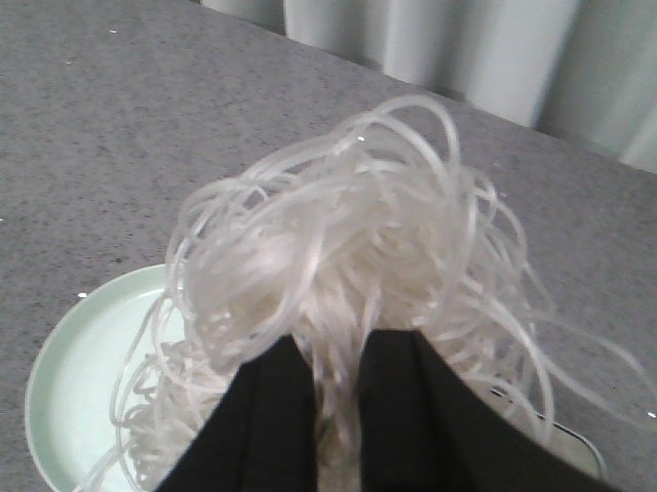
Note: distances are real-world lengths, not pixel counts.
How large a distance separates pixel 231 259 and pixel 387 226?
44 millimetres

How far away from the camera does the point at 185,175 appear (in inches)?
19.29

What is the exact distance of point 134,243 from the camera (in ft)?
1.462

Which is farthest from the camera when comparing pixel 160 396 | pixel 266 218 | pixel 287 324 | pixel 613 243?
pixel 613 243

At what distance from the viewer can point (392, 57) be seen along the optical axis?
0.562m

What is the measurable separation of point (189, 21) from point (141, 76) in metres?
0.114

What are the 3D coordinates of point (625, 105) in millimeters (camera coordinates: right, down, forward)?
(286, -123, 485)

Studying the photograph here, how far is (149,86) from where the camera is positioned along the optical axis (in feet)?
1.852

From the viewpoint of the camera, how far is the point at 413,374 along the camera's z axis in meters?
0.094

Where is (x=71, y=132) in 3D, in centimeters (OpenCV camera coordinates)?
(-26.0, -10.4, 52.2)

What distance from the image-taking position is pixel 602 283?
0.426 meters

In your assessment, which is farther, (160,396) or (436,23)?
(436,23)

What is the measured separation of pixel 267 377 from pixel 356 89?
51.1 centimetres

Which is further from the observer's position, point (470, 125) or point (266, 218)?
point (470, 125)

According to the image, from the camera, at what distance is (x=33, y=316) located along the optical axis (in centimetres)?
40.6

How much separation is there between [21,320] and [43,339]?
0.093 feet

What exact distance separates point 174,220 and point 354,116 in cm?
21.7

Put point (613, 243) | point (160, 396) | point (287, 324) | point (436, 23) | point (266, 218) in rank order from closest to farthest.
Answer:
point (287, 324) < point (266, 218) < point (160, 396) < point (613, 243) < point (436, 23)

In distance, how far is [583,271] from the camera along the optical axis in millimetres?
432

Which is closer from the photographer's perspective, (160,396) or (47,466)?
(160,396)

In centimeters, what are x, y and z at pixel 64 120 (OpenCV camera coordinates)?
(-27.2, -11.9, 53.2)

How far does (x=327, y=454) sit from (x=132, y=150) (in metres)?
0.459

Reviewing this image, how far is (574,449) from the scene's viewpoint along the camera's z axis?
31.5 centimetres
